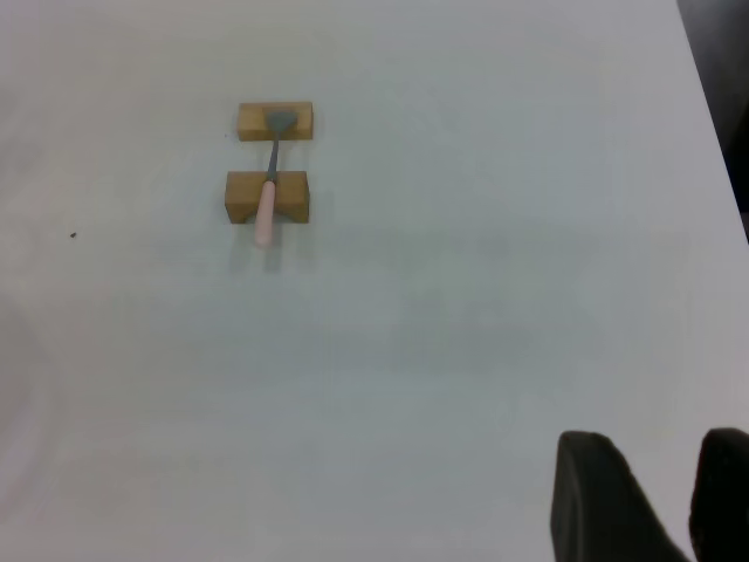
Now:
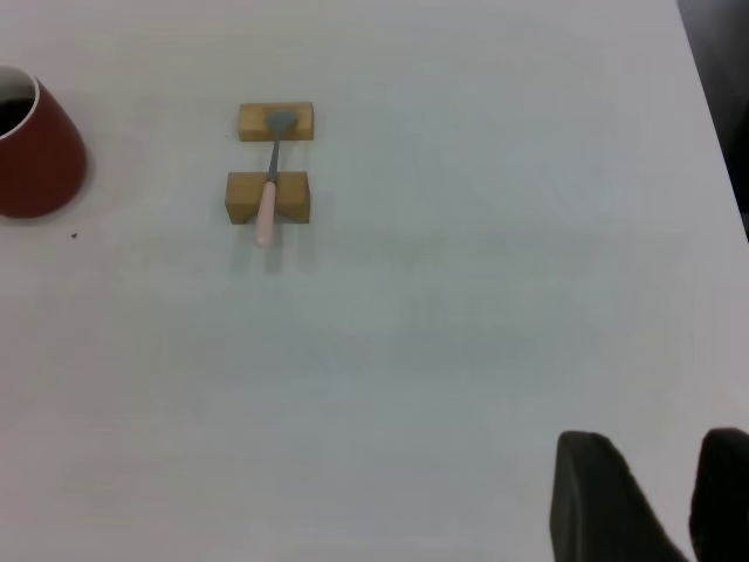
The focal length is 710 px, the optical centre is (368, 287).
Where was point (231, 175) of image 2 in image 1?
[230, 174]
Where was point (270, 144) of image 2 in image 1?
[270, 144]
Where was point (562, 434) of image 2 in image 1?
[563, 434]
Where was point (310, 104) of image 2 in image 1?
[310, 104]
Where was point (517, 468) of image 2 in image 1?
[518, 469]
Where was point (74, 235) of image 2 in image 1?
[73, 235]
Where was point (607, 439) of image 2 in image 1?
[608, 439]
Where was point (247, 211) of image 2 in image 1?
[246, 210]
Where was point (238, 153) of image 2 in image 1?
[237, 153]
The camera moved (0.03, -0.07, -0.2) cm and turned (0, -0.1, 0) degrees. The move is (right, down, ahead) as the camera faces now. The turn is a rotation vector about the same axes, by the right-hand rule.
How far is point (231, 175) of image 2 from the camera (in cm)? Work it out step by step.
In image 1: (230, 174)
Lens distortion: small
With the camera's turn undone = (230, 174) rotated by (0, 0.1, 0) degrees = (231, 174)
Disparity in y = 174 - 175 = -1 px, too small to triangulate
Estimated depth ≈ 54.9 cm
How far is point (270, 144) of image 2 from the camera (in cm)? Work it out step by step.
In image 1: (270, 144)
Lens distortion: small
With the camera's turn undone = (270, 144) rotated by (0, 0.1, 0) degrees = (271, 144)
Disparity in x = 271 - 270 = 1 px, too small to triangulate
Estimated depth ≈ 59.7 cm
